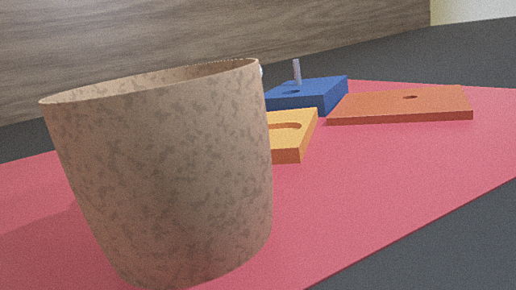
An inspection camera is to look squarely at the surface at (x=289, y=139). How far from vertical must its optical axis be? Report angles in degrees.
0 deg
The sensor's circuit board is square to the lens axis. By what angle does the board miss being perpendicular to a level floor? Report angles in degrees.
18 deg
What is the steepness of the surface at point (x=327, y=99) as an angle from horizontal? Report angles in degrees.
89 deg
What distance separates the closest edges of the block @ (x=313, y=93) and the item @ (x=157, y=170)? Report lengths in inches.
6.9 inches
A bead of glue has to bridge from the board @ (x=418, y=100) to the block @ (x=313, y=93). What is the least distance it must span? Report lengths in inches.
0.2 inches
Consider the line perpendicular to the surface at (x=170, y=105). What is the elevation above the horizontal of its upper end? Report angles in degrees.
0 deg
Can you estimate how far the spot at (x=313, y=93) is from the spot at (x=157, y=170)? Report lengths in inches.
10.9 inches
